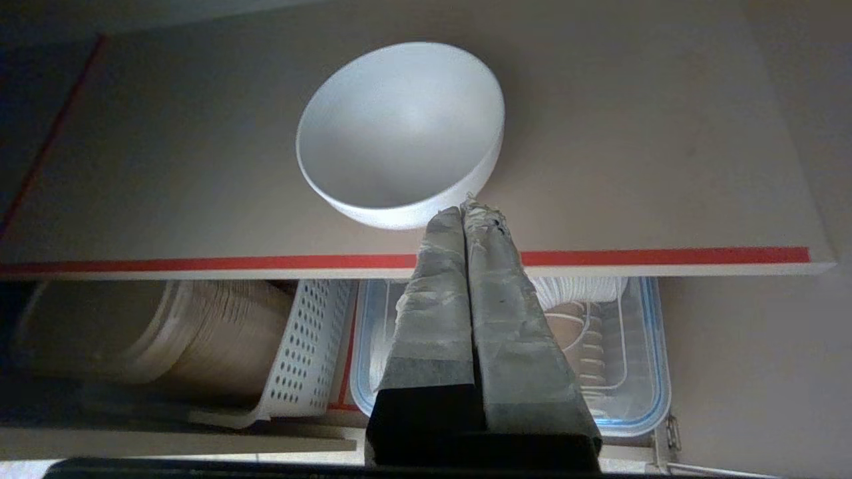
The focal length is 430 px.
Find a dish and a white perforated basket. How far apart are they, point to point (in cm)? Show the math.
Dish: pixel (399, 132), depth ≈ 29.9 cm
White perforated basket: pixel (300, 346), depth ≈ 55.5 cm
Difference in the image plane ≈ 25.6 cm
Depth difference = 55.5 - 29.9 = 25.6 cm
Total distance = sqrt(difference in the image plane^2 + depth difference^2) = sqrt(25.6^2 + 25.6^2) = 36.2 cm
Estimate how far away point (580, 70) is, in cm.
30.9
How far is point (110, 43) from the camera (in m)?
0.445
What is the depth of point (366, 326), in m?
0.473
